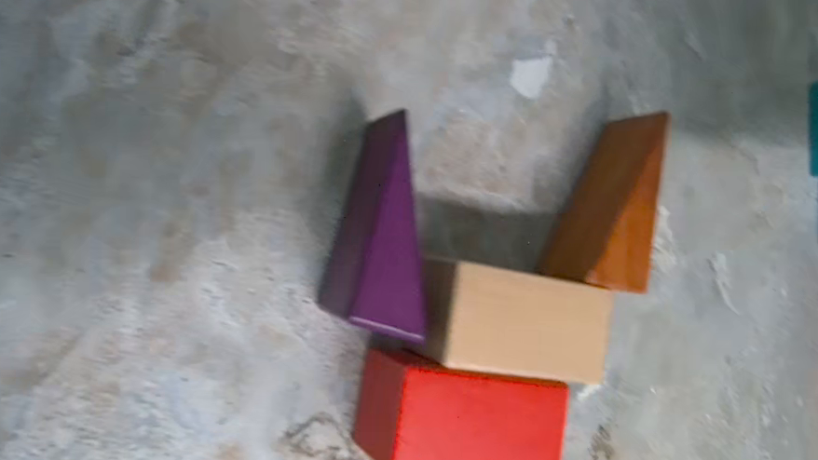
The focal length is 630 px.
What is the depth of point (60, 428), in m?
0.167
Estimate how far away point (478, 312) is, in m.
0.184
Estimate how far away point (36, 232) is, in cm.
16.5
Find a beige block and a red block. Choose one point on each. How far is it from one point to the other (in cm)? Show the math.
Beige block: pixel (515, 324), depth ≈ 18.9 cm
Red block: pixel (441, 421), depth ≈ 18.1 cm
Difference across the image ≈ 3.4 cm
Depth difference = 18.9 - 18.1 = 0.8 cm
Distance = √(difference across the image² + depth difference²) = √(3.4² + 0.8²) = 3.5 cm
